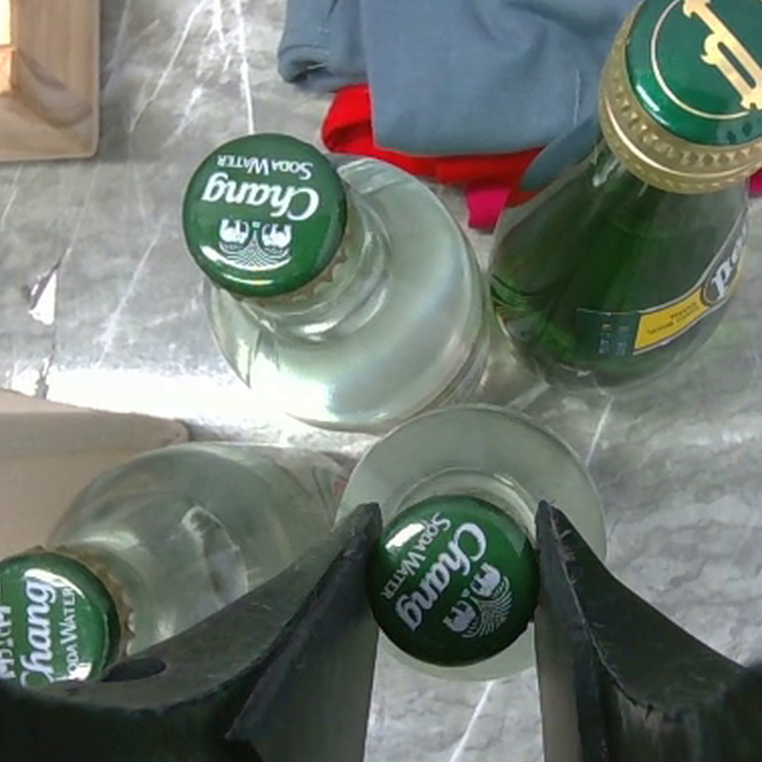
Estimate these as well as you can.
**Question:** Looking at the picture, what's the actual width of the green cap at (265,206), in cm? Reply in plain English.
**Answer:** Around 2.6 cm across.

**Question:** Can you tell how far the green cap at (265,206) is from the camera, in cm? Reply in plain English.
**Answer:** Looks like 12.4 cm.

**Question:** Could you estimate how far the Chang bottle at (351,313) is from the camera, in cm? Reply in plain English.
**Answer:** Somewhere near 14.8 cm.

